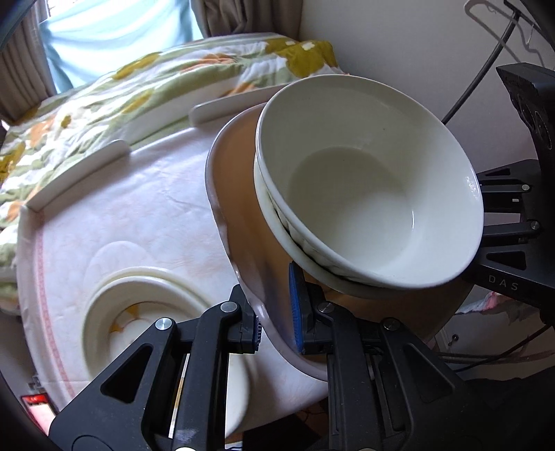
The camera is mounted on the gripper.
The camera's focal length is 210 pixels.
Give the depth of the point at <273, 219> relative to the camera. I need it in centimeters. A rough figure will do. around 8 cm
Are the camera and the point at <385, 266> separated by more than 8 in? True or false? false
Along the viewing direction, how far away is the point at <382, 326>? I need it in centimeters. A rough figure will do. around 7 cm
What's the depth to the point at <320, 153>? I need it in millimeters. around 131 mm
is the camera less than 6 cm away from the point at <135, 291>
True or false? false
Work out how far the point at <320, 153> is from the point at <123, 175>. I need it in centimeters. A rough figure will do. around 27 cm
